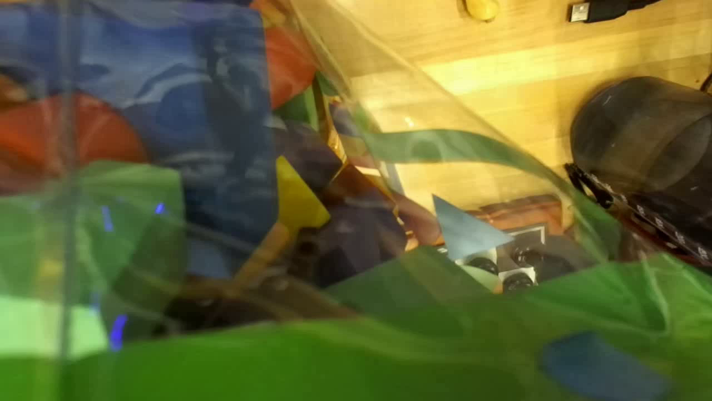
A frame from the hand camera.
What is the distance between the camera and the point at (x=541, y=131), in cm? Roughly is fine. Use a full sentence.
The point at (x=541, y=131) has a depth from the camera of 31cm.
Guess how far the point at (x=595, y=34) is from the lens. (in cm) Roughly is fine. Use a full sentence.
The point at (x=595, y=34) appears at a camera distance of 28cm.
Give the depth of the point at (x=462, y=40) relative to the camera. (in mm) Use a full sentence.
The distance between the lens and the point at (x=462, y=40) is 272mm.
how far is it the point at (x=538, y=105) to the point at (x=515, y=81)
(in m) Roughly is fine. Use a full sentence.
The estimated distance from the point at (x=515, y=81) to the point at (x=538, y=105) is 0.03m.
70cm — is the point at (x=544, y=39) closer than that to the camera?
Yes.
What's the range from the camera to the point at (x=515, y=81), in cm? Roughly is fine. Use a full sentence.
From where the picture was taken, the point at (x=515, y=81) is about 29cm away.
